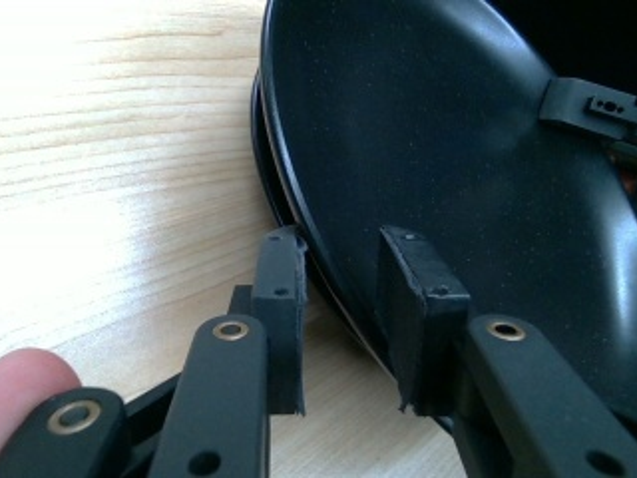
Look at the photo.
Query: Estimate the distance between the camera and the spot at pixel column 371, row 261. [mm]
Result: 145 millimetres
Query: which is nearer, the spot at pixel column 257, row 429 or the spot at pixel column 385, row 128
Result: the spot at pixel column 257, row 429
Query: Of the two, the spot at pixel column 452, row 327 and the spot at pixel column 401, row 206, which is closest to the camera?
Result: the spot at pixel column 452, row 327
Query: Can you tell how far the spot at pixel column 327, row 152 is from the camera (mm)?
Result: 157 millimetres
